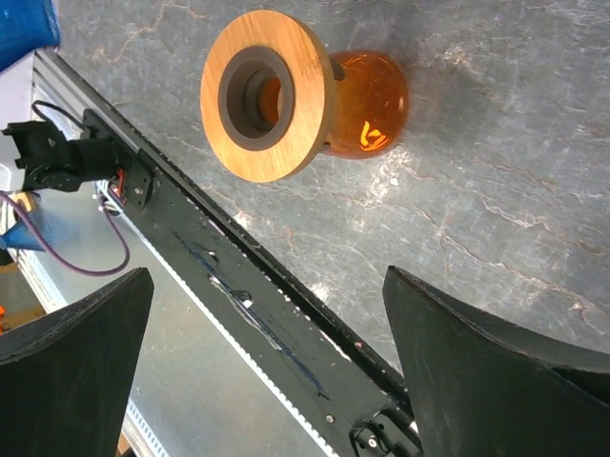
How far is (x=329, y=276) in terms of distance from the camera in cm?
42.1

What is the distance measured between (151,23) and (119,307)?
50.4cm

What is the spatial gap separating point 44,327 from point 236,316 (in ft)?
1.438

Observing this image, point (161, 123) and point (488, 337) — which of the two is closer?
point (488, 337)

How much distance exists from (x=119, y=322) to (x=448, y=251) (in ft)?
0.937

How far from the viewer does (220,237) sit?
1.672 feet

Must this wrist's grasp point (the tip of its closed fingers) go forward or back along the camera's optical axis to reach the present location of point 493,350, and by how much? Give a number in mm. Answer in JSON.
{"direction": "back", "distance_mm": 68}

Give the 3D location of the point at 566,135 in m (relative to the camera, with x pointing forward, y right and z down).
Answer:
(0.282, 0.171, -0.061)

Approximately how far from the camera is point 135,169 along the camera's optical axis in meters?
0.576

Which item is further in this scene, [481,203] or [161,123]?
[161,123]

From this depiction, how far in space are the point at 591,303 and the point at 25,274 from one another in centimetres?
115.2

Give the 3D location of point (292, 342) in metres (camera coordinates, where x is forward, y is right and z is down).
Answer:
(0.471, -0.016, 0.131)

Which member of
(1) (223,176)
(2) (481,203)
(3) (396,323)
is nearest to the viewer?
(3) (396,323)

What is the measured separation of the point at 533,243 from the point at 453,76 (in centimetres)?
13.5

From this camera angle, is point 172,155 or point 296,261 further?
point 172,155

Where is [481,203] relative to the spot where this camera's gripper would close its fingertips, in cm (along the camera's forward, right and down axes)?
(17.3, 14.7, -3.7)

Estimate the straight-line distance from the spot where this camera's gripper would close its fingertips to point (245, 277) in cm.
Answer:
35.5

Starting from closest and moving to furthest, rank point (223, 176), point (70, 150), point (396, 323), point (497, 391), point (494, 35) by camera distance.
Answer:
point (497, 391) → point (396, 323) → point (494, 35) → point (223, 176) → point (70, 150)

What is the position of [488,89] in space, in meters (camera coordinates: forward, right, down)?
(0.302, 0.130, -0.099)

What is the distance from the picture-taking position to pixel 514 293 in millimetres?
322

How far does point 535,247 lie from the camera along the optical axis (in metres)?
0.307

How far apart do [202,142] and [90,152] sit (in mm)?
189

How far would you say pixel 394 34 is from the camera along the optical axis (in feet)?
1.091

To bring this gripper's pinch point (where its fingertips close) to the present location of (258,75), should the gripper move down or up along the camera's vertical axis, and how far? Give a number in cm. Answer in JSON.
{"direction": "up", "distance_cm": 11.3}

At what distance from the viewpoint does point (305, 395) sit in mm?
471

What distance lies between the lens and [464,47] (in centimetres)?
30.6

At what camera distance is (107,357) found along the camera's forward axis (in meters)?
0.105
